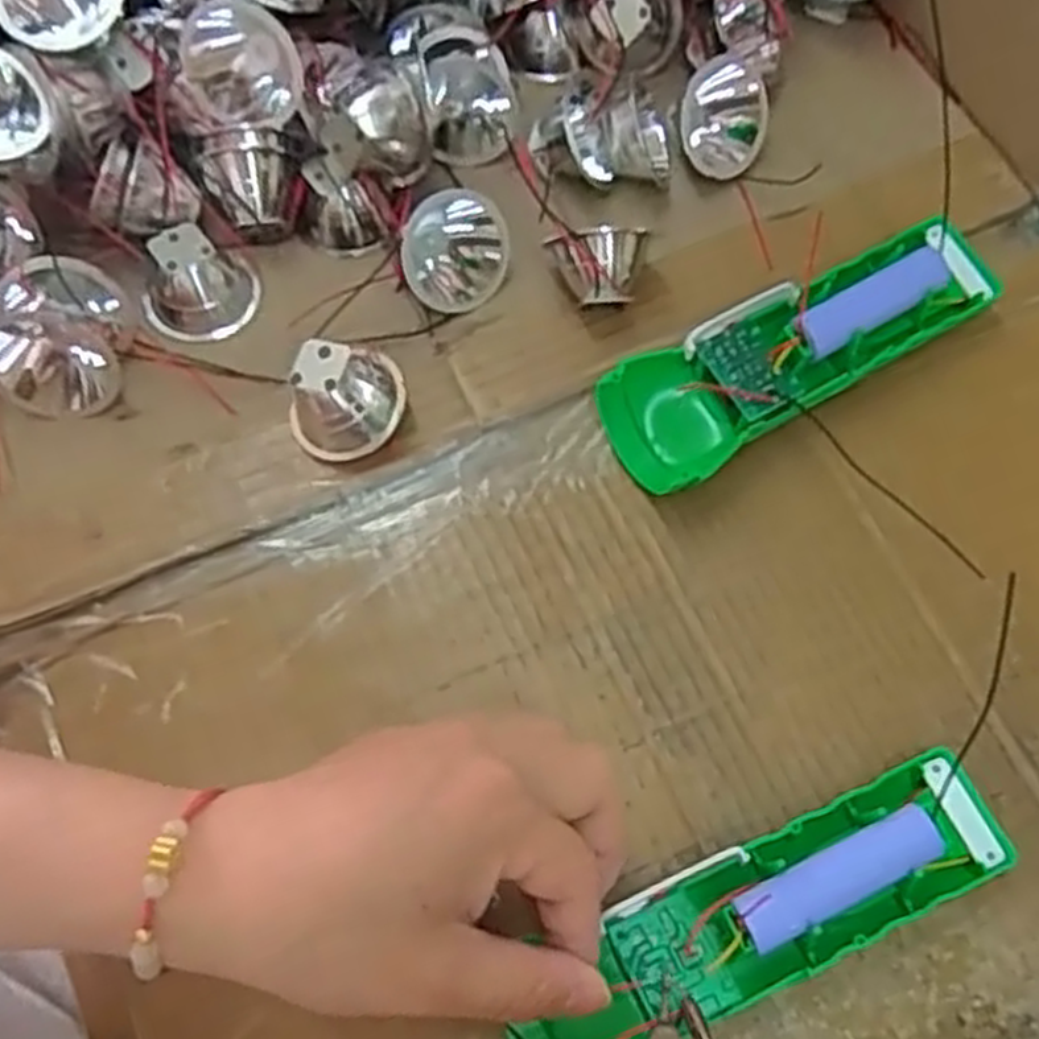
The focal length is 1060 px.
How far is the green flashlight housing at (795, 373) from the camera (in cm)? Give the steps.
Edges: (610, 447), (982, 260)
Real size ≈ 15.9 cm
Size in the image = √((982 − 610)² + (447 − 260)²) = 416 px
Depth = focal length × real size ÷ size in the image = 1060 × 15.9 ÷ 416 = 40.5 cm
